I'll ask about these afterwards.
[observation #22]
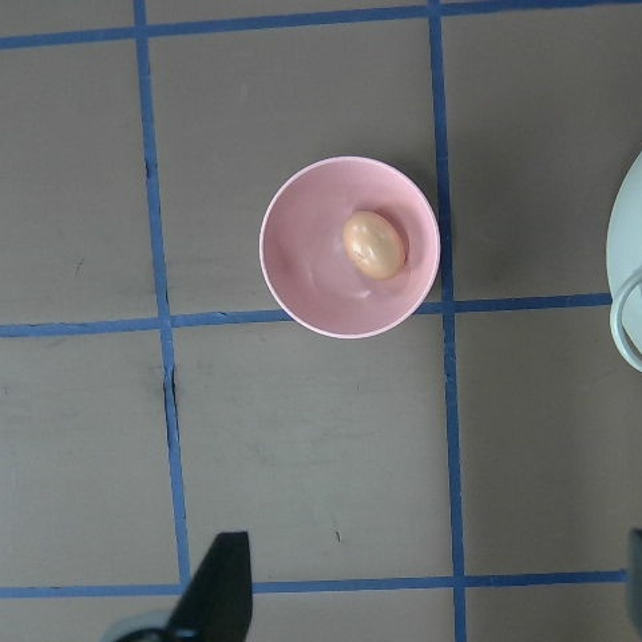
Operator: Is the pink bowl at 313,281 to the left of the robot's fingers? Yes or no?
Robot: yes
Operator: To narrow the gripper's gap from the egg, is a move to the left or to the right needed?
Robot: left
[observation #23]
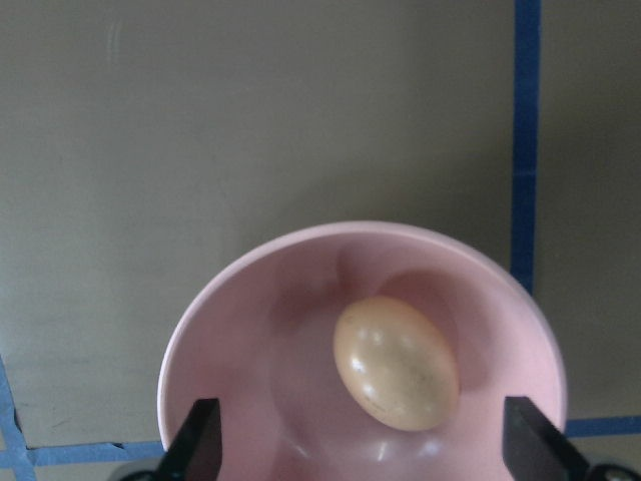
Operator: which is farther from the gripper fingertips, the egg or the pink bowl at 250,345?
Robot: the pink bowl
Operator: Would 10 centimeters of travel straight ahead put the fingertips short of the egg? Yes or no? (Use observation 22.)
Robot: yes
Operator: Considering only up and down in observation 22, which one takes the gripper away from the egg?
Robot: down
